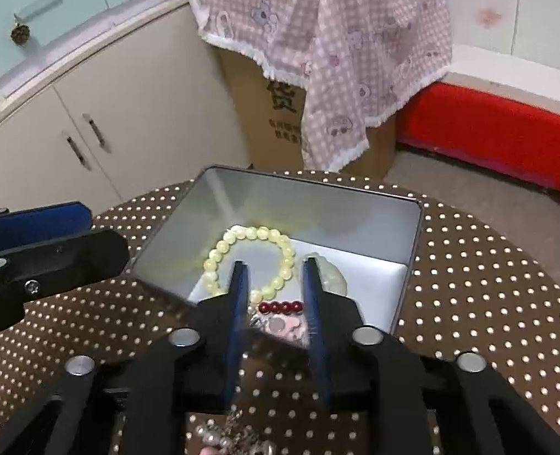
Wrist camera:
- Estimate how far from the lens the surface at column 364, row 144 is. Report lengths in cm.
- 80.6cm from the camera.
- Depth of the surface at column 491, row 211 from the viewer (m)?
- Somewhere near 1.049m.
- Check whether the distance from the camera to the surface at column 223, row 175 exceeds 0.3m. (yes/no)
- No
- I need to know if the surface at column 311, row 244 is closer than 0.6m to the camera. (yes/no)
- Yes
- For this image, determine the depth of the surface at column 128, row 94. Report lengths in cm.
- The surface at column 128, row 94 sits about 77.9cm away.
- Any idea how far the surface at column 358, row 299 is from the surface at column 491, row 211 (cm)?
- Close to 109.5cm.
